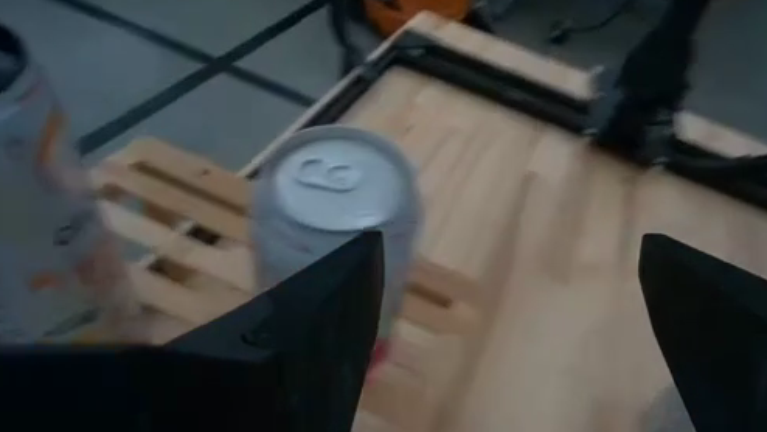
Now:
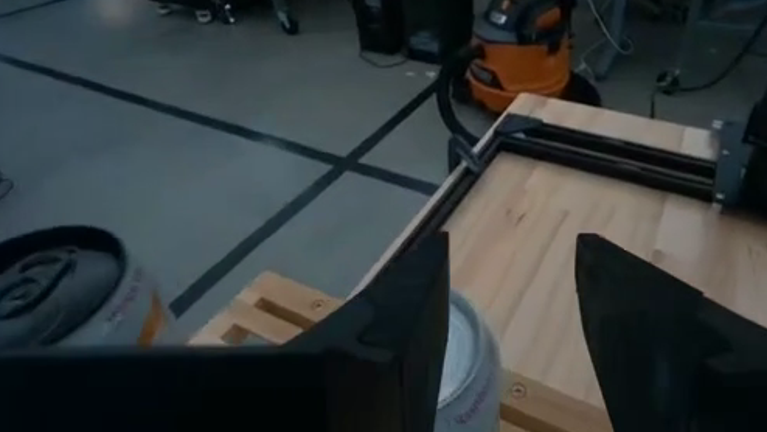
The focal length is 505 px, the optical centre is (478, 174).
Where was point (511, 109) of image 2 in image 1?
[410, 25]
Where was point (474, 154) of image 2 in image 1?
[368, 62]
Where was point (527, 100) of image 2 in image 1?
[426, 18]
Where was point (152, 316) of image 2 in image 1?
[55, 117]
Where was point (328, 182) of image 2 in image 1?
[198, 81]
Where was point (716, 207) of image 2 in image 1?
[585, 140]
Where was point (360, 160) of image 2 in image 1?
[236, 63]
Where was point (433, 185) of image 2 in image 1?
[316, 101]
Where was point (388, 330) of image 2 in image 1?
on the gripper
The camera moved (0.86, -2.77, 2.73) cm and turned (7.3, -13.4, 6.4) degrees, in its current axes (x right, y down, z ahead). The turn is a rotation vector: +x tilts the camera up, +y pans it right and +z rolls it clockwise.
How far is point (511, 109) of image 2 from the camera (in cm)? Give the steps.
In image 1: (410, 25)
Lens distortion: small
Corrected for the turn = (410, 25) rotated by (-7.3, 13.4, -6.4) degrees = (517, 95)
Parallax in y = 95 - 109 = -14 px
Pixels from centre = 95 - 174 = -79 px
Depth = (focal length * move down - pixels from centre * move ahead) / parallax = (505 * (-2.77) - (-79) * 2.73) / (-14) = (-1398.85 - (-215.67)) / (-14) = -1183.18 / (-14) = 84.5 cm
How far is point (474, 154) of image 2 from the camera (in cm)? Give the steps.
In image 1: (368, 62)
Lens distortion: small
Corrected for the turn = (368, 62) rotated by (-7.3, 13.4, -6.4) degrees = (481, 136)
Parallax in y = 136 - 154 = -18 px
Pixels from centre = 136 - 174 = -38 px
Depth = (focal length * move down - pixels from centre * move ahead) / parallax = (505 * (-2.77) - (-38) * 2.73) / (-18) = (-1398.85 - (-103.74)) / (-18) = -1295.11 / (-18) = 72.0 cm
